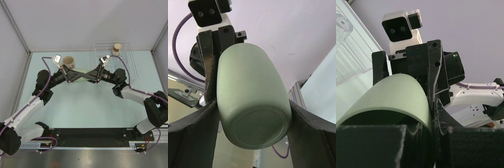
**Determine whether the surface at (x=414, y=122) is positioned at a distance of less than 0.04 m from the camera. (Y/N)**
N.

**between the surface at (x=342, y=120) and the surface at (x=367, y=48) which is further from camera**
The surface at (x=367, y=48).

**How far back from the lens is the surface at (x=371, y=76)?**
0.61 m.

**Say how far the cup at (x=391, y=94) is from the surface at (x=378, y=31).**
0.81 m.

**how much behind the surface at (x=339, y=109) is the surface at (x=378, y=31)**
0.40 m.

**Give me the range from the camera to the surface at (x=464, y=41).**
0.73 m.

